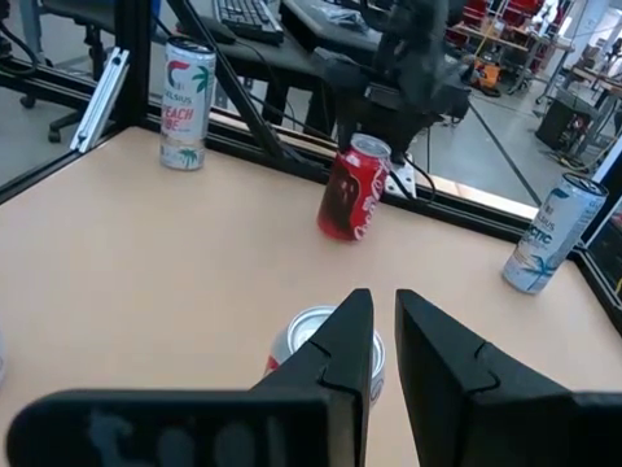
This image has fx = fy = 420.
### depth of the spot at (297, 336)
8.8 inches

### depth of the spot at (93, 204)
18.7 inches

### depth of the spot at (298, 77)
38.5 inches

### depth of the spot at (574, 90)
183.3 inches

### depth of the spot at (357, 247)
20.8 inches

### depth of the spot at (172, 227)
18.6 inches

